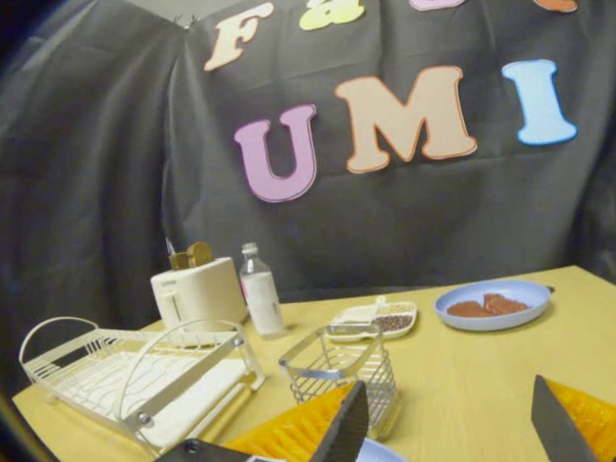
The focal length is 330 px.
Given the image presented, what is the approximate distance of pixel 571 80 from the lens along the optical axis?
0.649 metres

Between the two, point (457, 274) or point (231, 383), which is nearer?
point (231, 383)

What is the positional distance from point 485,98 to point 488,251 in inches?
20.24

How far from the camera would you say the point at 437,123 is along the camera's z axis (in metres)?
0.853

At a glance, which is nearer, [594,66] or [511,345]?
[511,345]

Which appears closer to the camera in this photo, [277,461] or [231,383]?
[277,461]

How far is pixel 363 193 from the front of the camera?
38.09 inches

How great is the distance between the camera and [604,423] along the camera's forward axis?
0.056m

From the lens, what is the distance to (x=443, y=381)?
32.6 centimetres

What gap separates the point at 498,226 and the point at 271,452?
87.7 cm

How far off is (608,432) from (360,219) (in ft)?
3.075

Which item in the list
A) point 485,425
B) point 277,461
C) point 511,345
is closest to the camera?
point 277,461

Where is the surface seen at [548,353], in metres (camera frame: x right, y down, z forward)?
(0.286, 0.180, 0.309)

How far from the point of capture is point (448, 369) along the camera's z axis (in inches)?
13.86

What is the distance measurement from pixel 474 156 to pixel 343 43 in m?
0.649

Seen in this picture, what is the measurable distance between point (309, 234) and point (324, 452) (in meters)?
0.970

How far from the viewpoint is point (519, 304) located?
1.531 ft

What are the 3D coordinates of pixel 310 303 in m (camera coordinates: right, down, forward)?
(0.000, 0.211, 0.859)

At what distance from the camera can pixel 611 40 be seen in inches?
21.06

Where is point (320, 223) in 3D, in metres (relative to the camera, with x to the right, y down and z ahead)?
(0.038, -0.025, 1.034)

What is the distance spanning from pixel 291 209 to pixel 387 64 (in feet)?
1.960

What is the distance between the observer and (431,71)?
2.797 ft

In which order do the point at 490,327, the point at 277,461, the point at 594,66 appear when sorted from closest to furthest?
1. the point at 277,461
2. the point at 490,327
3. the point at 594,66
